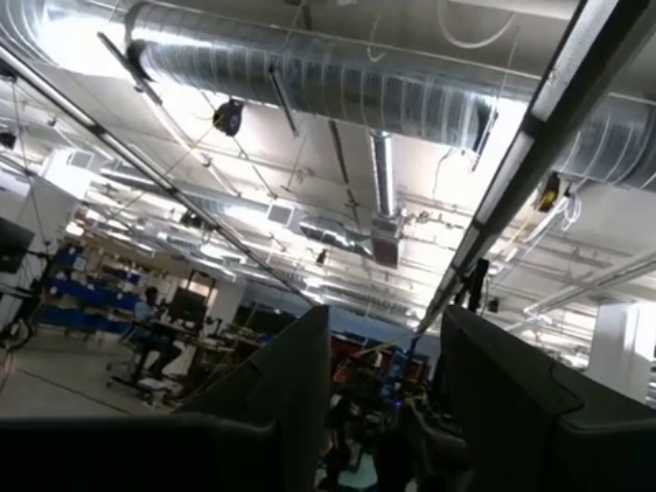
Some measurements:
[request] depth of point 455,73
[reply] Approximately 2.16 m.
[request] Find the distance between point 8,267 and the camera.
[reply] Its depth is about 3.97 m.
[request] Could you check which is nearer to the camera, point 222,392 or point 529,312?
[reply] Should be point 222,392.
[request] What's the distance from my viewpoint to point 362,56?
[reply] Approximately 2.26 m.
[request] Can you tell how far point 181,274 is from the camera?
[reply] Point 181,274 sits about 5.94 m away.
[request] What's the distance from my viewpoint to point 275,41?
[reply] The camera is 2.38 m from point 275,41.
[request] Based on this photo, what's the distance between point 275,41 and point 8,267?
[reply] About 3.22 m, straight-line.
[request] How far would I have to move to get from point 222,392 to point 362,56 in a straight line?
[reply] About 2.42 m, straight-line.
